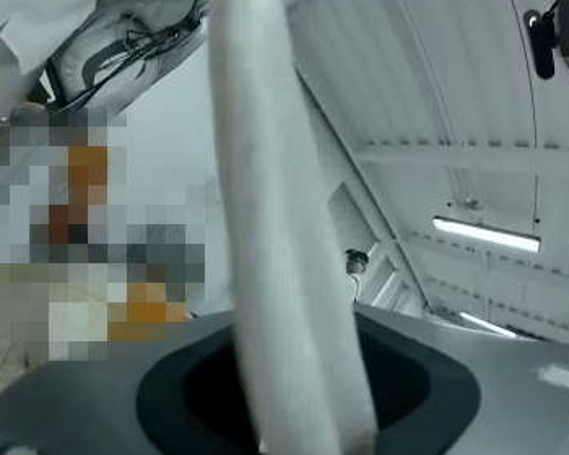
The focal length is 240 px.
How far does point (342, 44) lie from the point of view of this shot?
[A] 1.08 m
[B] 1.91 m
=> B
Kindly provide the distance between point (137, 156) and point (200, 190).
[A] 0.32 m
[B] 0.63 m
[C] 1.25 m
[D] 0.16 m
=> B
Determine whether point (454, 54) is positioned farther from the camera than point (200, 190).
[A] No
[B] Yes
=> A
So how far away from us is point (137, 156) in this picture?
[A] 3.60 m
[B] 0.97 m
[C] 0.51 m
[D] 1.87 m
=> D
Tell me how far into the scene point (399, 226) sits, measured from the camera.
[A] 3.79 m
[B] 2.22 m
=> A
